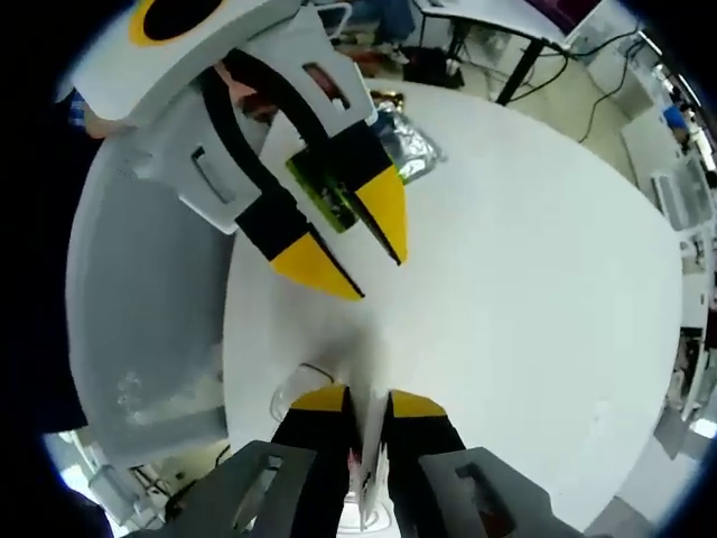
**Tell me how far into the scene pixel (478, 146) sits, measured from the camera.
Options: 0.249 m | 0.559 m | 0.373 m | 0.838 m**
0.249 m

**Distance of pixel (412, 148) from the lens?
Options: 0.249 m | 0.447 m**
0.249 m

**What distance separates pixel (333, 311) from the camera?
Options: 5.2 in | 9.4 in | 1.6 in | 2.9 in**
9.4 in

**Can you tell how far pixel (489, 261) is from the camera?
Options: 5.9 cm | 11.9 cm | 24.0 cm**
24.0 cm

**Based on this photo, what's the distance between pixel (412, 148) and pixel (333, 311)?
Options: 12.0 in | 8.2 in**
8.2 in

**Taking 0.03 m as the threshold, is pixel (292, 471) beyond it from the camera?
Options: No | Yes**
Yes

